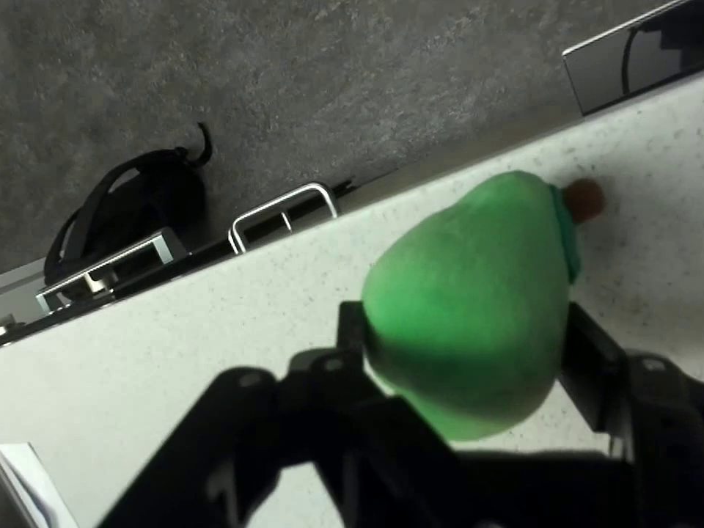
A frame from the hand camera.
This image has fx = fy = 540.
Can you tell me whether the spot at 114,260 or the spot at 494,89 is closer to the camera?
The spot at 114,260 is closest.
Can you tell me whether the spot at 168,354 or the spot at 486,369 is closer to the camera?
The spot at 486,369 is closest.
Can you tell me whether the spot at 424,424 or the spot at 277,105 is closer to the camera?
The spot at 424,424 is closest.
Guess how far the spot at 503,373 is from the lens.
Estimated at 13.5cm.
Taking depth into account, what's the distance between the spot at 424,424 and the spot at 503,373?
It's about 4.7cm.
